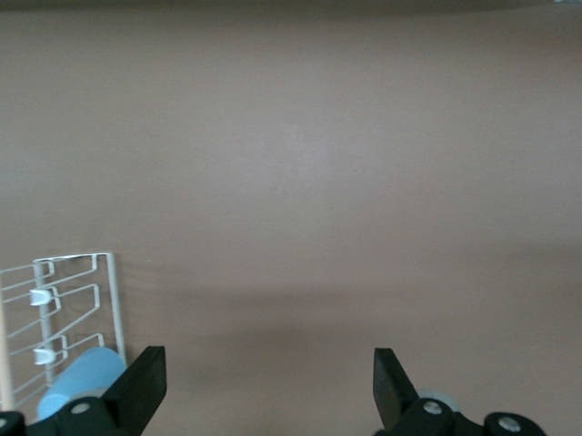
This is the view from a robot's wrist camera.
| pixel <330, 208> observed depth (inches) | 23.5 |
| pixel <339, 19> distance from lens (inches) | 22.7 |
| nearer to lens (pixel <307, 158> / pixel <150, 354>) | pixel <150, 354> |
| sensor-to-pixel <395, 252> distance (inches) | 23.6 |
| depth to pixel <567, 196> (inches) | 23.2 |
